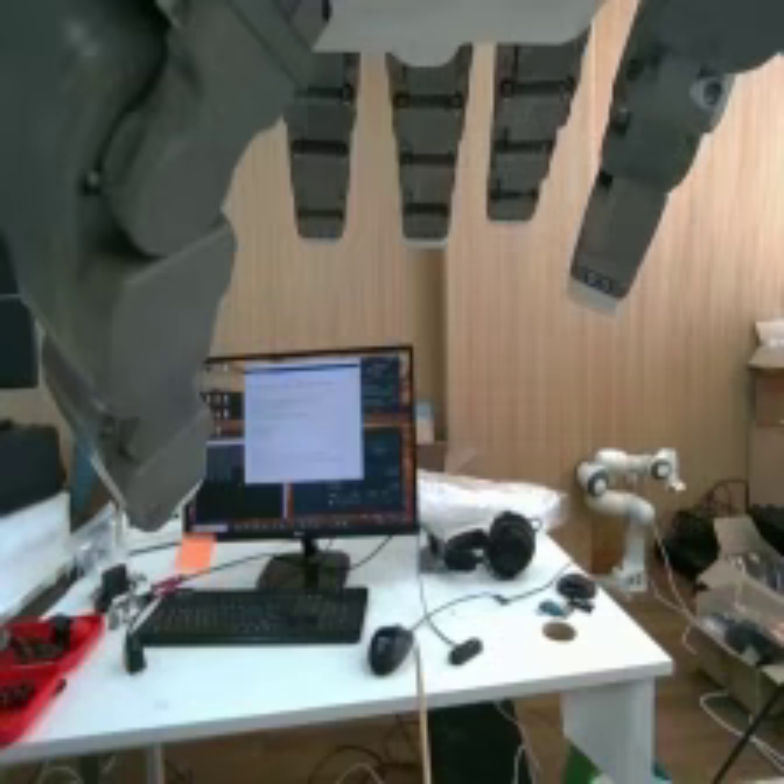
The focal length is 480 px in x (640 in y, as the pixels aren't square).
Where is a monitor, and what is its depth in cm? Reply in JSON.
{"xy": [302, 442], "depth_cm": 110.5}
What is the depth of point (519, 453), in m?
2.77
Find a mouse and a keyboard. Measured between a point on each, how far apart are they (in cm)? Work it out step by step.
Mouse: pixel (390, 649), depth ≈ 80.5 cm
Keyboard: pixel (253, 614), depth ≈ 95.4 cm
Difference in the image plane ≈ 27.5 cm
Depth difference = 95.4 - 80.5 = 14.9 cm
Distance = √(difference in the image plane² + depth difference²) = √(27.5² + 14.9²) = 31.3 cm
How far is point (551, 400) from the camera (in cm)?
278.6
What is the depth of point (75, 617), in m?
0.92
